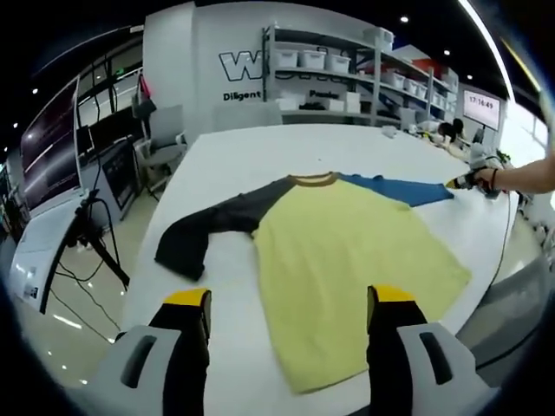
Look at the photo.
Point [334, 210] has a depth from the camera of 14.3in.
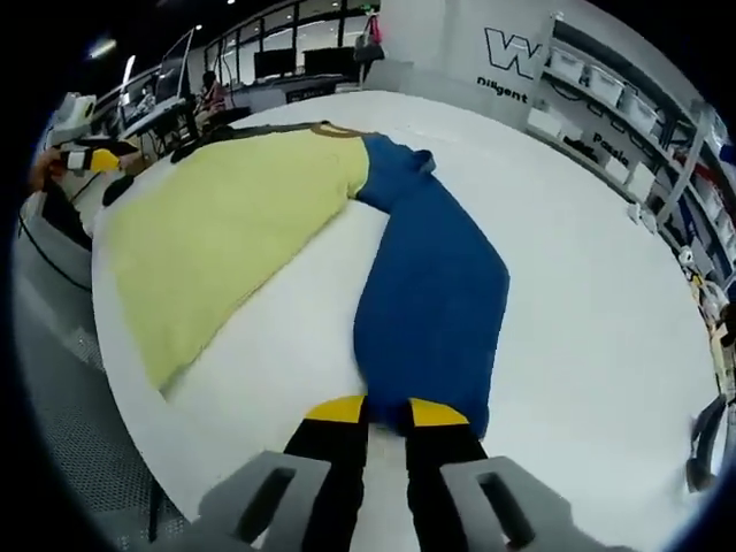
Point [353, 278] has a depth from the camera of 6.7in.
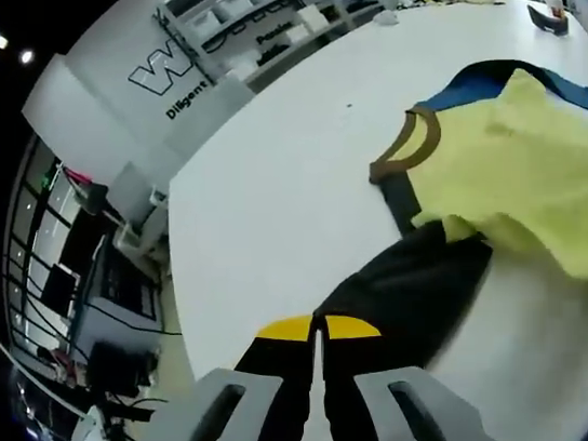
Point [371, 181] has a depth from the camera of 10.3in.
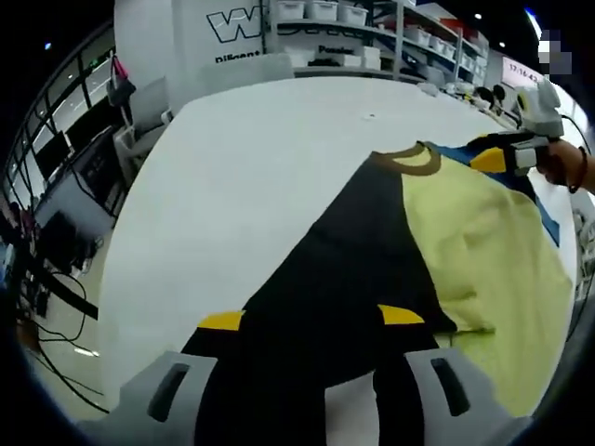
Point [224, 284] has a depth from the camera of 5.6in.
